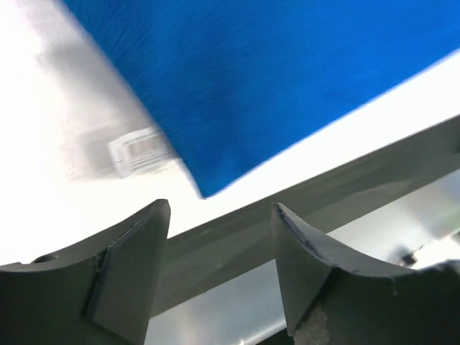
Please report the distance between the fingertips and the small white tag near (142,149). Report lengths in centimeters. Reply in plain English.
The small white tag near (142,149) is 5.2cm away.
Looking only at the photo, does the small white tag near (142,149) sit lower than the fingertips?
No.
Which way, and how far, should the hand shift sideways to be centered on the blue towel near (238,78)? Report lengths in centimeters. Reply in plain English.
0.9cm to the right.
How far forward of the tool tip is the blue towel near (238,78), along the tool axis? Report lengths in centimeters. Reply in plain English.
Close to 4.0cm.
